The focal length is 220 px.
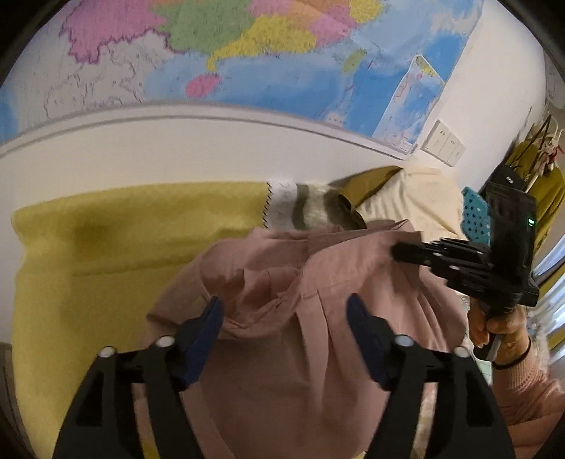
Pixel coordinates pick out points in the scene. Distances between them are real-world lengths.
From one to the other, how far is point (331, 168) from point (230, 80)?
0.689 feet

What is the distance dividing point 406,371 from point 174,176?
27.6cm

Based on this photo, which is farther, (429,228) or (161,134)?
(429,228)

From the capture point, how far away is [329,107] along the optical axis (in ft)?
0.787

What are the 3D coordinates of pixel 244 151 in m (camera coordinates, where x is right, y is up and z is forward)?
(-0.045, 0.113, 0.252)

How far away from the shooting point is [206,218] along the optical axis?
0.272 m

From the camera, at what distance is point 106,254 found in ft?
0.657

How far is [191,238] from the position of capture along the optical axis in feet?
0.870

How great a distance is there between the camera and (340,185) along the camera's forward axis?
375 millimetres

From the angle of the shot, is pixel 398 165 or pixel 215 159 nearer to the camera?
pixel 215 159

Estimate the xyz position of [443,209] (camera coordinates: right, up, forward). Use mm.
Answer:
(346, 73, 377)

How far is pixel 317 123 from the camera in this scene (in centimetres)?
25.6

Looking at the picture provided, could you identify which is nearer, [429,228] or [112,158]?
[112,158]

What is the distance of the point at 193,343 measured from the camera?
7.3 cm

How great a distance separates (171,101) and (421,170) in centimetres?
49.3

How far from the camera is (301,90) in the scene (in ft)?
0.692

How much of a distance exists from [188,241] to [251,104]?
182 millimetres
